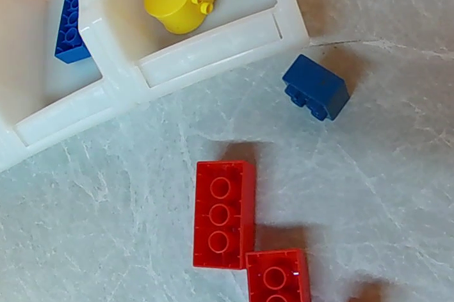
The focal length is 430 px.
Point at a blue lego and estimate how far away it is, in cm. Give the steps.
Position in the image: (316, 85)
Endpoints: (287, 69), (343, 107)
Size in the image = sqrt((343 - 287)^2 + (107 - 69)^2) = 68 px
Actual size ≈ 4.2 cm
Distance = focal length * actual size / size in the image = 430 * 4.2 / 68 = 26.6 cm
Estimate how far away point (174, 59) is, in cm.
25.8
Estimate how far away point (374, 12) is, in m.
0.281
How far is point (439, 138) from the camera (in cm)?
25.5
